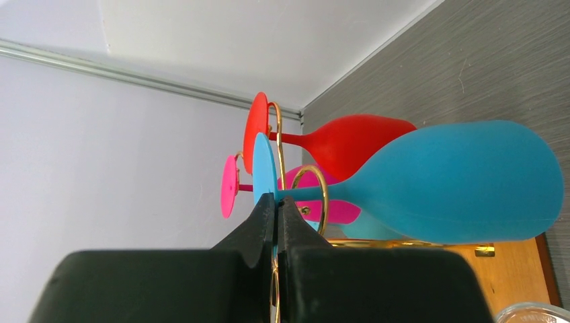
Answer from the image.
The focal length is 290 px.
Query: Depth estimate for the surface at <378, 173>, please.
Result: I'd say 160 mm.
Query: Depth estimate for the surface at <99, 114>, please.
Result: I'd say 797 mm.
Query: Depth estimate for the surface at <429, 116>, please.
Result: I'd say 509 mm.
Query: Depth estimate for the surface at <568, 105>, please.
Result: I'd say 332 mm.
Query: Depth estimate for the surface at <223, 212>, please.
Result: I'd say 340 mm.
